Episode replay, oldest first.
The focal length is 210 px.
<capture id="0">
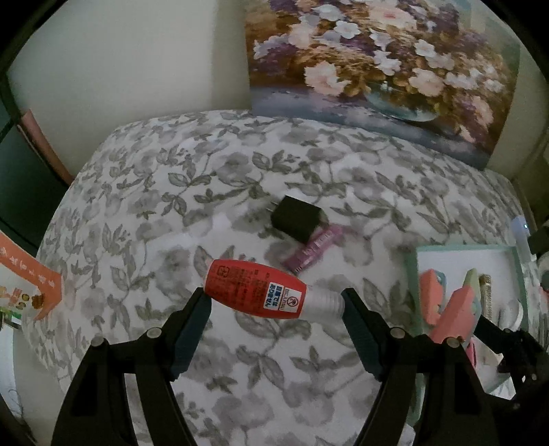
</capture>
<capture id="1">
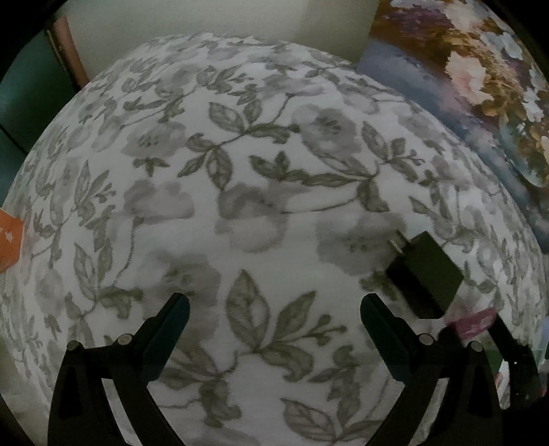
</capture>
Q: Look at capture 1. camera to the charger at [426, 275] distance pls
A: 11.0cm
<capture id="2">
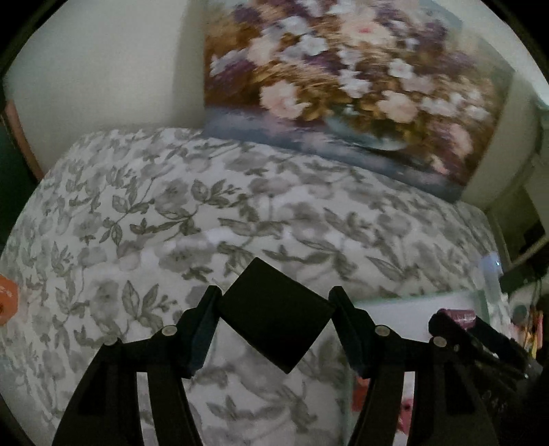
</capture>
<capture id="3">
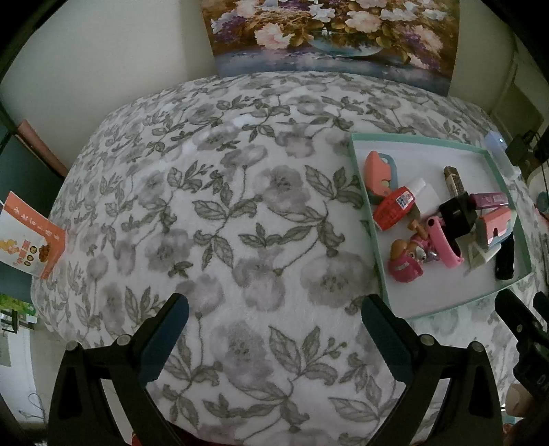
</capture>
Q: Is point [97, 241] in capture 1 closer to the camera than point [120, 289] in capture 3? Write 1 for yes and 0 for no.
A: 1
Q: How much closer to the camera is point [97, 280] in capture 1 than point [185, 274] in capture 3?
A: 10.8cm
